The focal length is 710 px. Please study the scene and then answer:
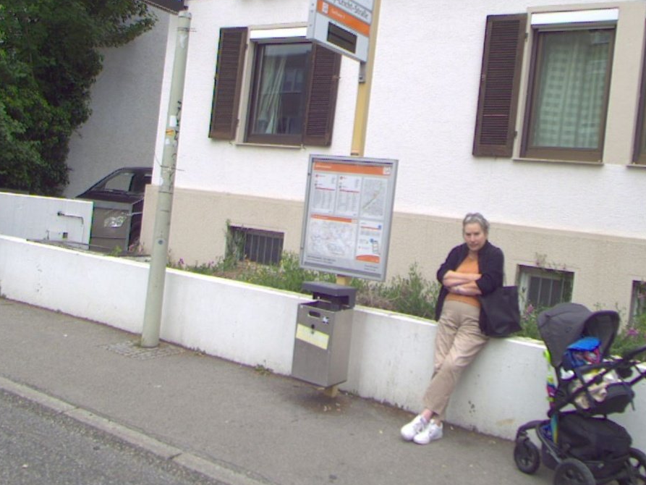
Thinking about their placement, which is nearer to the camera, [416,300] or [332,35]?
[332,35]

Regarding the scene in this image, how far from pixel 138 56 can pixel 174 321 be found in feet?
44.6

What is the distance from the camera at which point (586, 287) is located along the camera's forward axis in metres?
7.64

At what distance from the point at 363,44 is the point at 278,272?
4.21 m

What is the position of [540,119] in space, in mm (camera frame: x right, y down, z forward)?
(2589, -1407, 8398)

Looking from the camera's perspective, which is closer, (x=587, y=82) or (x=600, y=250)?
(x=600, y=250)

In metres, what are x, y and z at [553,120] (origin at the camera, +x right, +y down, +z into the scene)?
(2.74, -1.38, 8.34)

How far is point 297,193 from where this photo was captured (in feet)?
32.6

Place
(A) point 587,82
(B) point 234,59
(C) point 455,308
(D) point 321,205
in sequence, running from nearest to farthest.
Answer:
(C) point 455,308
(D) point 321,205
(A) point 587,82
(B) point 234,59

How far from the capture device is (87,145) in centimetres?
1800

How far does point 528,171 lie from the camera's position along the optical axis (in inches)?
319

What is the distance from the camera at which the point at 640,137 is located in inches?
294

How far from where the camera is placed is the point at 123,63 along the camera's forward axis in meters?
18.6

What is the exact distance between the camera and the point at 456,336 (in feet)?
16.6

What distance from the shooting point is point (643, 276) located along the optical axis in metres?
7.30

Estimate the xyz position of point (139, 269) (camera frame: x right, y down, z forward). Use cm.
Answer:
(-184, 26, 723)

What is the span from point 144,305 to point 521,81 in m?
4.75

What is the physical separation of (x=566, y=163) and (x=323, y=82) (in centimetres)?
349

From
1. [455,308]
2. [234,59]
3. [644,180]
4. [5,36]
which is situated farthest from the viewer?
[5,36]

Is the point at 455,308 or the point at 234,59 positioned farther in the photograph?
the point at 234,59

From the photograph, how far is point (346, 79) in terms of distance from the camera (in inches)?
376

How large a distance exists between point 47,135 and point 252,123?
7500 mm

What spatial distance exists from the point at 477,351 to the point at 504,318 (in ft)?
0.97
